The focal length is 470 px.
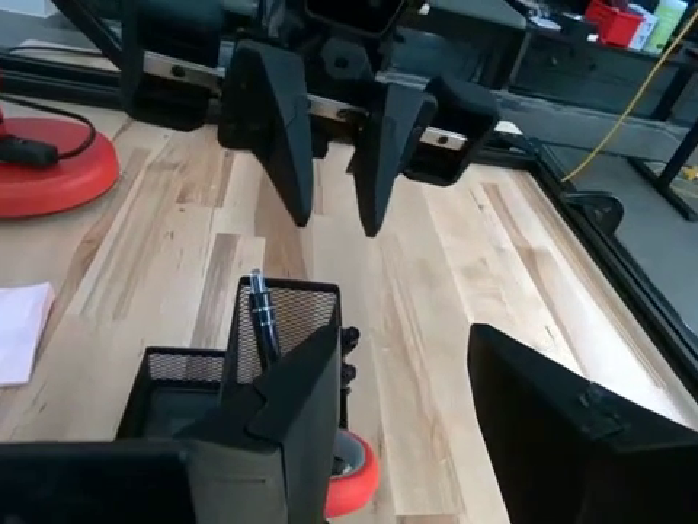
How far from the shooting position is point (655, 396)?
38.0cm

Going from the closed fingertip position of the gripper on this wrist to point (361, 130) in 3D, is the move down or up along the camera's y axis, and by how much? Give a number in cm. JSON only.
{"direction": "up", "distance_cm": 8.5}

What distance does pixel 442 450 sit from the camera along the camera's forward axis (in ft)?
1.01

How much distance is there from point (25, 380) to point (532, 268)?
44.3cm

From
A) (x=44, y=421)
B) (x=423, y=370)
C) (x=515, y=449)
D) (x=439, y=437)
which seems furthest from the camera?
(x=423, y=370)

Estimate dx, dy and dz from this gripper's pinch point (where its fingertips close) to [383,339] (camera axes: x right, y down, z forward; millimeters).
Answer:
(13, 43, 265)

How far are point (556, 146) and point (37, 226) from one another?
3424mm

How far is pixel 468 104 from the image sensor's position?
0.805 feet

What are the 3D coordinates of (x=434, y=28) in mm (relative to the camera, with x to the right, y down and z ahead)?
(158, -433, 865)

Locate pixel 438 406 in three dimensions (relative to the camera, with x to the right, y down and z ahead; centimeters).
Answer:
(6.4, 10.3, 33.3)

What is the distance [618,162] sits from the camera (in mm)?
3273

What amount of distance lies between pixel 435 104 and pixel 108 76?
1.683 ft

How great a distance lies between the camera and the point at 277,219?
0.47 metres

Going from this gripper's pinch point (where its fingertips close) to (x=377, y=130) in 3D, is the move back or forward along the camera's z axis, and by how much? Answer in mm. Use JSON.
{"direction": "forward", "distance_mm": 108}

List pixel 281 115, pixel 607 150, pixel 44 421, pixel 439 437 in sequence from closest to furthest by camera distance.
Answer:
pixel 281 115, pixel 44 421, pixel 439 437, pixel 607 150

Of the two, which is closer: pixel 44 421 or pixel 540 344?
pixel 44 421

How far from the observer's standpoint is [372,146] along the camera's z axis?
0.22m

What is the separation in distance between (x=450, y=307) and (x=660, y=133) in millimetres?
4052

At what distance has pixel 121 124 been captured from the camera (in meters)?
0.55

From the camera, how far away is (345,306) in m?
0.39

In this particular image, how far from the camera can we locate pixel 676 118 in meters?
3.60

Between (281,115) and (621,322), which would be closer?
(281,115)

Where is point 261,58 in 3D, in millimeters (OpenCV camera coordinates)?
(-37, -85, 197)

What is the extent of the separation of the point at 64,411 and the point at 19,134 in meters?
0.28

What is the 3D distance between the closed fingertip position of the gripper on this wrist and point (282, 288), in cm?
15.2

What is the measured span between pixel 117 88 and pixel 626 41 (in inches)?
91.11

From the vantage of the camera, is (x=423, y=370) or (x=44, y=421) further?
(x=423, y=370)
